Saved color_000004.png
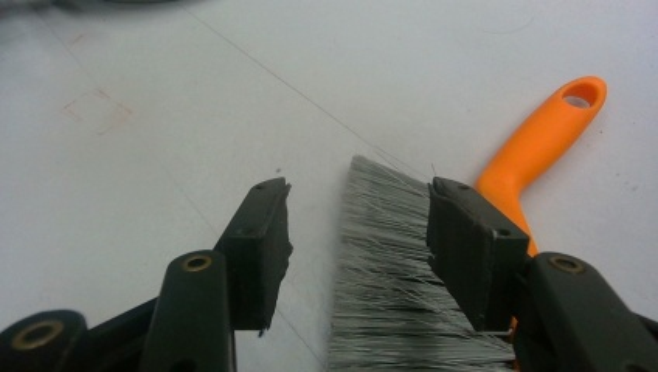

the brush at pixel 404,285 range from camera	14.3 cm.
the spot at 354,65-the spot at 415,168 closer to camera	The spot at 415,168.
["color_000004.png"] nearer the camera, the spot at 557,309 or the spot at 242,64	The spot at 557,309.
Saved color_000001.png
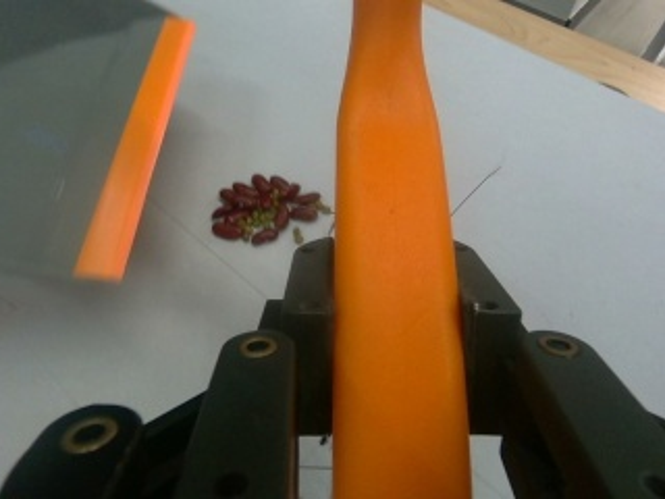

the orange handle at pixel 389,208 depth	9.2 cm.
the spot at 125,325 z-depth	21.7 cm.
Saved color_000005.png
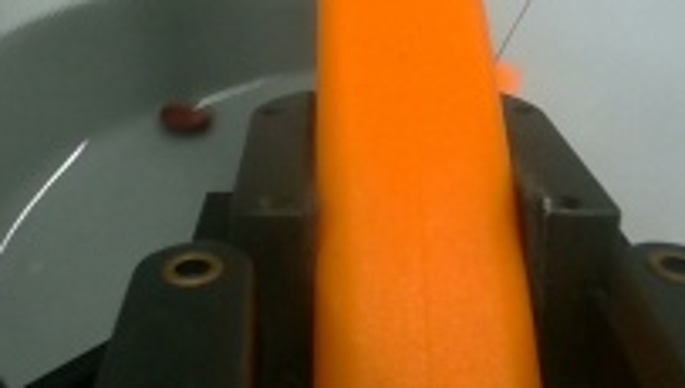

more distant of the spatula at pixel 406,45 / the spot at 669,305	The spatula at pixel 406,45.
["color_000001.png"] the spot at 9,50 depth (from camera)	25.1 cm.
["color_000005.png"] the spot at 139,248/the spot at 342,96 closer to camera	The spot at 342,96.
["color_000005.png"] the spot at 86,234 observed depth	20.0 cm.
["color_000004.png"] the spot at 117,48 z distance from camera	25.1 cm.
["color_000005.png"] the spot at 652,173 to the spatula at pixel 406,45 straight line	12.7 cm.
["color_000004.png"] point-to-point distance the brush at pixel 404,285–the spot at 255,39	20.4 cm.
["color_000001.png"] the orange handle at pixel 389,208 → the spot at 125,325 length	17.2 cm.
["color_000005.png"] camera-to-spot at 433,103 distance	8.9 cm.
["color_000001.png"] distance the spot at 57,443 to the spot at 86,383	16.8 cm.
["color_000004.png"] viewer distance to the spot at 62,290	14.9 cm.
